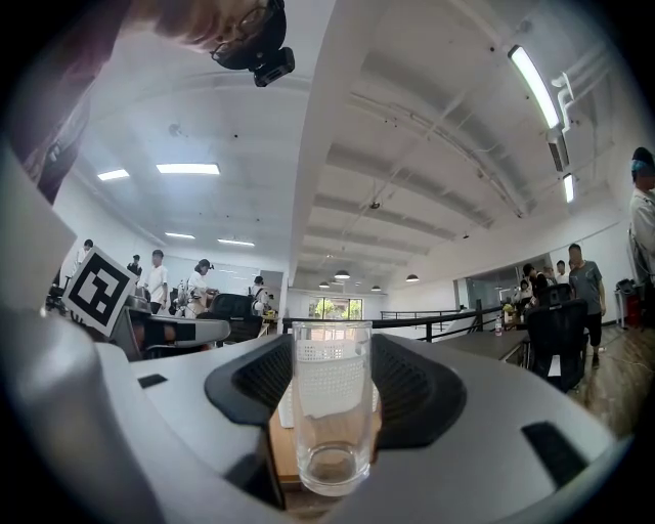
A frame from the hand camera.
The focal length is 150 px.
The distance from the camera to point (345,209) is 12.6 feet.
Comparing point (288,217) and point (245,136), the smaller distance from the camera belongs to point (245,136).
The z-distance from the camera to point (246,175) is 9.2 feet.
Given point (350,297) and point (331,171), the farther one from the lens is point (350,297).
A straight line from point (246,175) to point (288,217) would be 5.7 feet long.
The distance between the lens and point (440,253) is 17.6 feet.
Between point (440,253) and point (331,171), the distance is 16.8 feet.
